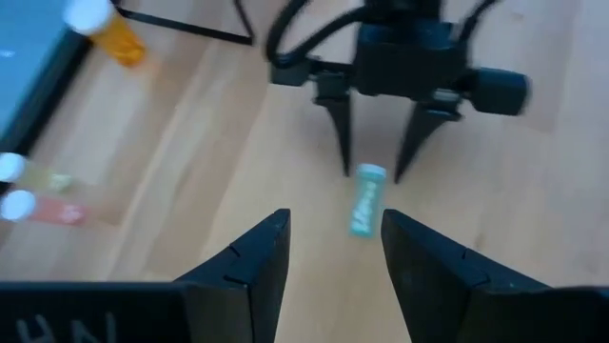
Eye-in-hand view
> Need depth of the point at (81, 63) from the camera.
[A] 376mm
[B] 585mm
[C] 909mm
A
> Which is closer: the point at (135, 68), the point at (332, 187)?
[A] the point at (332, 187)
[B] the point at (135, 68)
A
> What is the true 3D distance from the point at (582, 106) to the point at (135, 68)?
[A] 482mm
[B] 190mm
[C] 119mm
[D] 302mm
A
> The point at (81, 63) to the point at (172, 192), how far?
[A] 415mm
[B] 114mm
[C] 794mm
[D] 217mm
D
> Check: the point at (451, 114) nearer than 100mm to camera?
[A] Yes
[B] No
B
